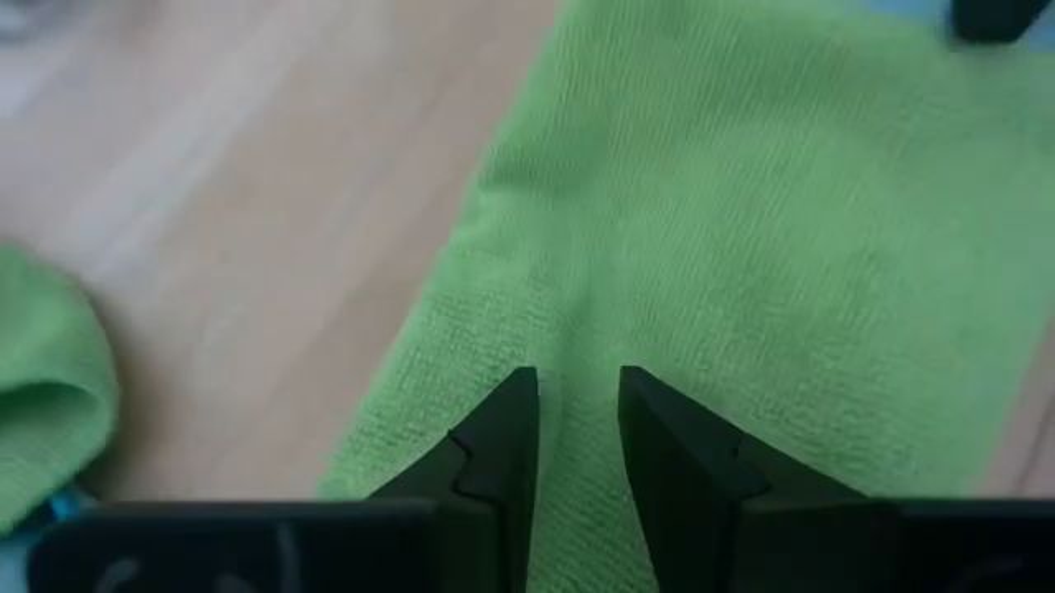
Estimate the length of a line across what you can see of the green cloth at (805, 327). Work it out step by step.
True span ≈ 13.8 cm
Opposite edges: (475, 179), (1005, 417)
Apparent span = sqrt((1005 - 475)^2 + (417 - 179)^2) = 581 px
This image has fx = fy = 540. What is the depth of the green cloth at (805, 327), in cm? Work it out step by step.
Distance = focal length * true span / apparent span = 540 * 13.8 / 581 = 12.8 cm
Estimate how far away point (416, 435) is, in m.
0.11
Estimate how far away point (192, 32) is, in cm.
18.7
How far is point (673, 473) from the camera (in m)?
0.08
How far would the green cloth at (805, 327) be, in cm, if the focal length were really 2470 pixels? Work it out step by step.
Distance = focal length * true span / apparent span = 2470 * 13.8 / 581 = 58.7 cm
